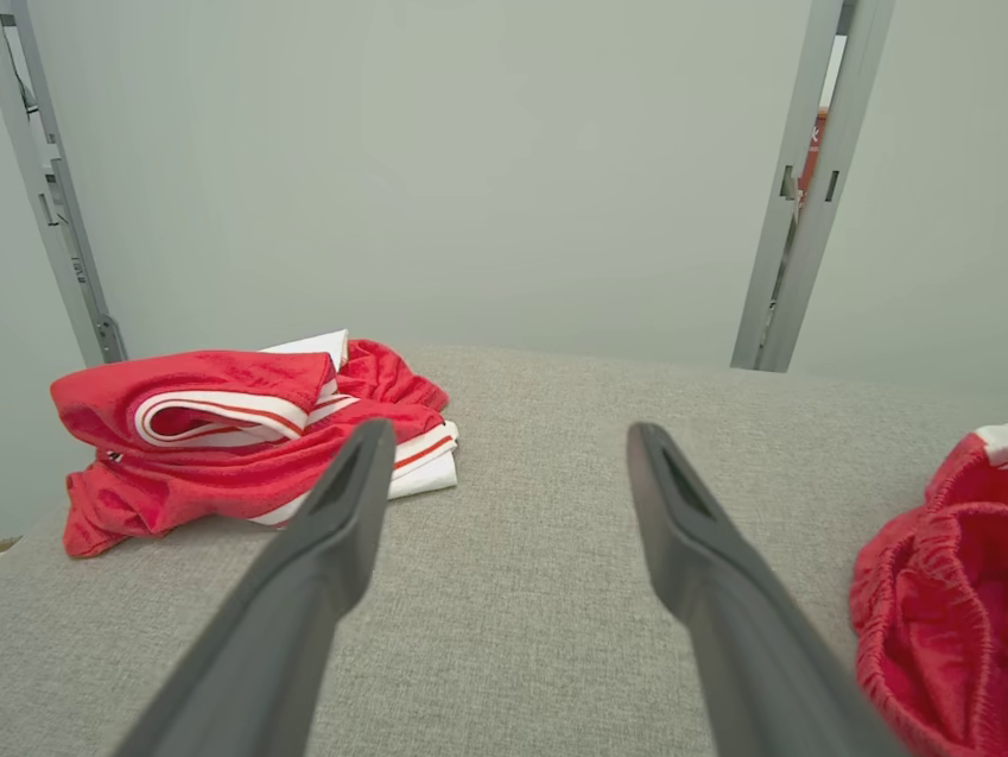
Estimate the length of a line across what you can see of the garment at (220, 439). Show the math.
Real span ≈ 20.8 cm
Edges: (95, 460), (446, 403)
Apparent span = √((446 − 95)² + (460 − 403)²) = 356 px
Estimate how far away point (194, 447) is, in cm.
29.7
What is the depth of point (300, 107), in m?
0.718
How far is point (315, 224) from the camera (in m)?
0.786
